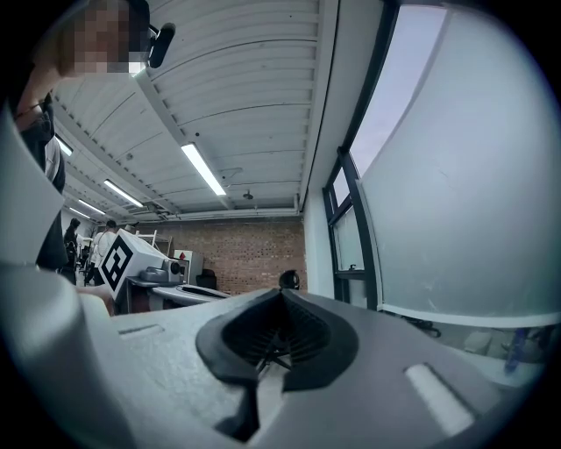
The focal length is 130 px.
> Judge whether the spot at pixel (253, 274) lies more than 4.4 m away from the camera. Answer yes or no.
no
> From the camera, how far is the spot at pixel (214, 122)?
roughly 1.39 m
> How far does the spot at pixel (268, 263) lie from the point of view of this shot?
roughly 3.12 m
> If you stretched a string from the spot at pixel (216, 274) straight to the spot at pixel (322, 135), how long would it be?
roughly 3.57 m
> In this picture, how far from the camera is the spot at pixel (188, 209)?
roughly 3.56 m
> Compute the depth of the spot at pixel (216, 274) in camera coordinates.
roughly 3.01 m
